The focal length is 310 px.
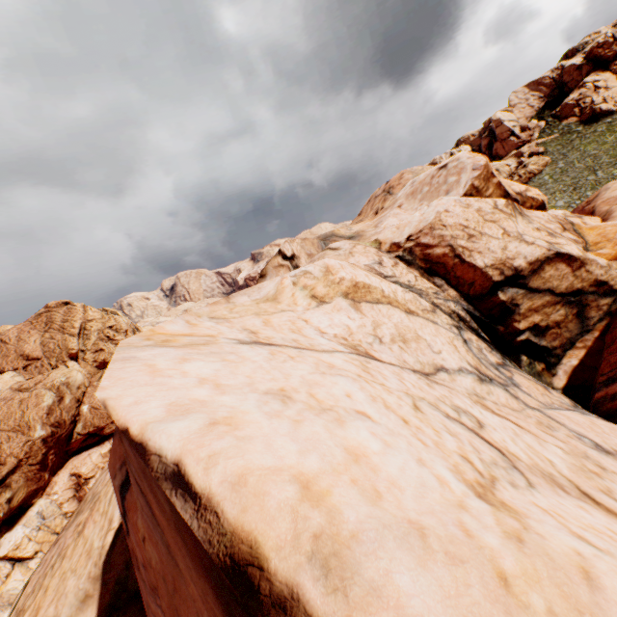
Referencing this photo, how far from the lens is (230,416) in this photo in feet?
9.72

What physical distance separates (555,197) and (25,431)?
282ft

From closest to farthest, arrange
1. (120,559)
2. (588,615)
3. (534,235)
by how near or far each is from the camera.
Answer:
(588,615) → (120,559) → (534,235)

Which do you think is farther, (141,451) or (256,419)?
(256,419)

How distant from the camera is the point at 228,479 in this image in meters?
2.24

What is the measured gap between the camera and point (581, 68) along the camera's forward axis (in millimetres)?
61375

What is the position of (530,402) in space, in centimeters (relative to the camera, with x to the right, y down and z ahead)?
(632, 267, 877)

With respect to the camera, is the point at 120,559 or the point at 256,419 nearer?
the point at 256,419

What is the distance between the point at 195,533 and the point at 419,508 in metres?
1.75

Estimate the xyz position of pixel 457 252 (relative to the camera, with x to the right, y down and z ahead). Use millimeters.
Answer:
(6224, -2357, 12891)

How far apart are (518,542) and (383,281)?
9.08 meters

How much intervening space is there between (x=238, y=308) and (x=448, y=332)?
750 centimetres

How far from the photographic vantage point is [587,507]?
409 cm

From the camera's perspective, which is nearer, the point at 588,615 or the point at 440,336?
the point at 588,615

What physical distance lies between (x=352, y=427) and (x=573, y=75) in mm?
93254

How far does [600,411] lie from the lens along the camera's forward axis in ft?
30.5

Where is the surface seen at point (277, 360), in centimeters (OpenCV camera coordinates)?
(-49, 81, 487)

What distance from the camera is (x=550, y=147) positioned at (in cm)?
6009

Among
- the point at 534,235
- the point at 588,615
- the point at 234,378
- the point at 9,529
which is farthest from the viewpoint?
the point at 9,529

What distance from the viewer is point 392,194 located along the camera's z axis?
23.2 meters

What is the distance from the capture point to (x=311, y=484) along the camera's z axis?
2.28 m

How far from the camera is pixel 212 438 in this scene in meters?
2.59

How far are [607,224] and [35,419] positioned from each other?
199 feet
